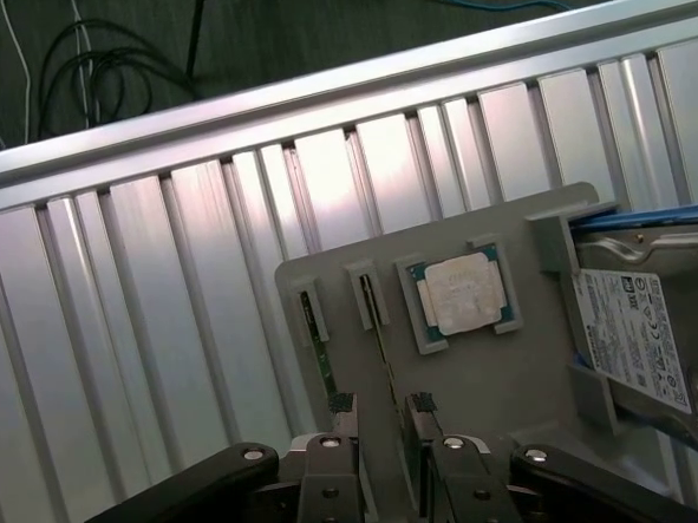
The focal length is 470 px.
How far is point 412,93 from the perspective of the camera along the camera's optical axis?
294 millimetres

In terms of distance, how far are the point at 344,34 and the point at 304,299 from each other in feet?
3.406

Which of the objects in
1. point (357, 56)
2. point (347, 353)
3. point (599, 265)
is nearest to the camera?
point (599, 265)

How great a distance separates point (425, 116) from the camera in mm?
294

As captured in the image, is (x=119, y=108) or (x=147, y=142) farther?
(x=119, y=108)

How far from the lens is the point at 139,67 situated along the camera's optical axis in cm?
113.7

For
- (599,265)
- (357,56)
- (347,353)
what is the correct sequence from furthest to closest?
(357,56) > (347,353) > (599,265)

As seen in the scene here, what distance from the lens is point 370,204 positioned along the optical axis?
11.62 inches

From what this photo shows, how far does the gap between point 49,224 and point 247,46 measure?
97.7 cm

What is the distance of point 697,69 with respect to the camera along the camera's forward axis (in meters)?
0.299

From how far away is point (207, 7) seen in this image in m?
1.132

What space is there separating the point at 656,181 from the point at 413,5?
101.4 centimetres

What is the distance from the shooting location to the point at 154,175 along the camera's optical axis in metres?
0.292

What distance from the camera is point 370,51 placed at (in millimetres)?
1130

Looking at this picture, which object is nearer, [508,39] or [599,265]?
[599,265]

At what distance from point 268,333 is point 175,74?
1.050 metres

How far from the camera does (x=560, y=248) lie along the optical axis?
0.850 feet

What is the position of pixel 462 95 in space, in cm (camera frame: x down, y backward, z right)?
(-10.6, -29.5, 7.2)

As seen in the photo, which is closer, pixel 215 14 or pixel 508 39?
pixel 508 39

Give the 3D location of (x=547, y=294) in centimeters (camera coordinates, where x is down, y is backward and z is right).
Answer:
(2.1, -28.9, 12.3)

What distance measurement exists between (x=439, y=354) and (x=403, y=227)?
8.2cm

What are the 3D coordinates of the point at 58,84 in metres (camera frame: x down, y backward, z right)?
(-0.440, -1.142, -0.722)

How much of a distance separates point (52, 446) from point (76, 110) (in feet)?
3.598
